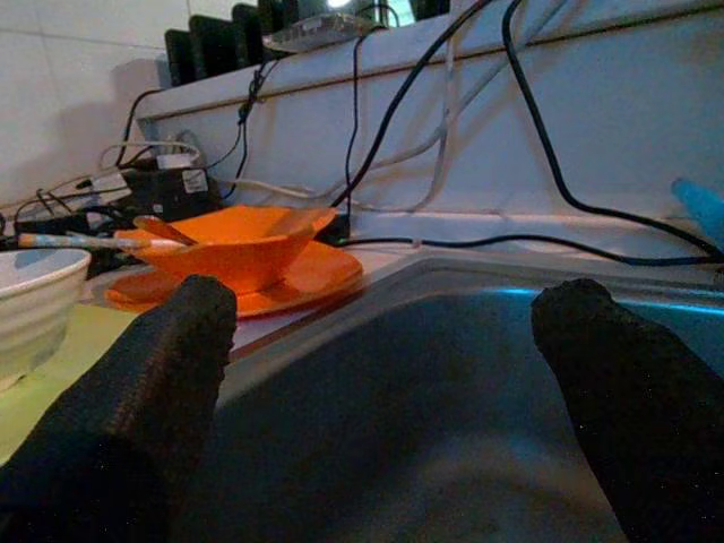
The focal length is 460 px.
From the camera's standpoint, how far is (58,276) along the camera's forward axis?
0.789ft

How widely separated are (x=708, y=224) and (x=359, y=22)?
0.371m

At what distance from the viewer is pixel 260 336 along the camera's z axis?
1.046 feet

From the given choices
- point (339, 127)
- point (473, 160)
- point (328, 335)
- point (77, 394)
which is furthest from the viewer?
point (339, 127)

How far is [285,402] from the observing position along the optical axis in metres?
0.282

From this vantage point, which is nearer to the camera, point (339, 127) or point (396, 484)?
point (396, 484)

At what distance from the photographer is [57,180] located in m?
0.741

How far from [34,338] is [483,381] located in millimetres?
318

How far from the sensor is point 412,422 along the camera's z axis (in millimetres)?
377

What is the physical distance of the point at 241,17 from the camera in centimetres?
69.5

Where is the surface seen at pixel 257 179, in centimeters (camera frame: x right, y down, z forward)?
(-15.5, -12.7, 67.4)

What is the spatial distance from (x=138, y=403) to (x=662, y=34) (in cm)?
40.9

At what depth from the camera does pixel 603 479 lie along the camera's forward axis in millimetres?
80

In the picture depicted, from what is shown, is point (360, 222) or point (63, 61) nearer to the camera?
point (360, 222)

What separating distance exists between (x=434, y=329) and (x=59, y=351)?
0.264 meters

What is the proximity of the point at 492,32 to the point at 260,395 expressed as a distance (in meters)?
0.351

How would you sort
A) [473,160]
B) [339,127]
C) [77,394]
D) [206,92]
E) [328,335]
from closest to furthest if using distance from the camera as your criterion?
[77,394], [328,335], [473,160], [339,127], [206,92]

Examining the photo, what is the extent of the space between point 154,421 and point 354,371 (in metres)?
0.276

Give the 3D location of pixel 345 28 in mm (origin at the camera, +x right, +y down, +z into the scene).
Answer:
(-18, -247, 476)

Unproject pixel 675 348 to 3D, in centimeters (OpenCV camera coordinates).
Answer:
(5.0, 1.3, 7.2)

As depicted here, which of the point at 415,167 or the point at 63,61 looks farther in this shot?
the point at 63,61

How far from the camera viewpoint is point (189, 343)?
75mm

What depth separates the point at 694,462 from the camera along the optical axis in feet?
0.202
